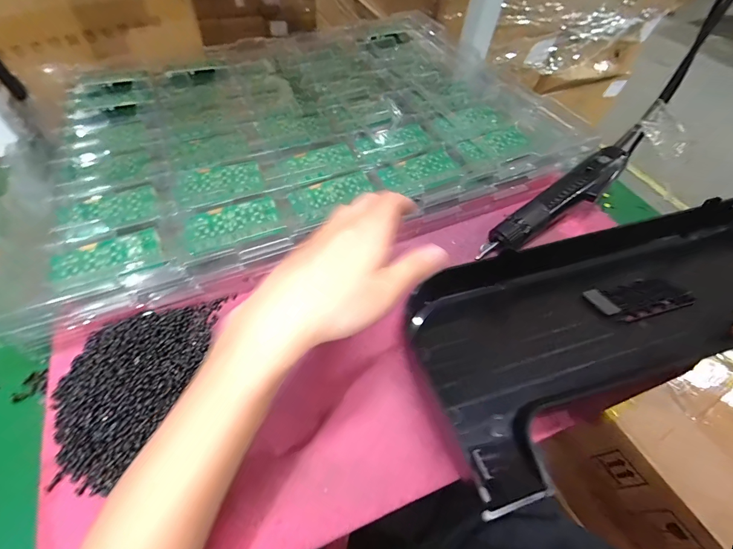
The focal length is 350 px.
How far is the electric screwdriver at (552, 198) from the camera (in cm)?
41.1
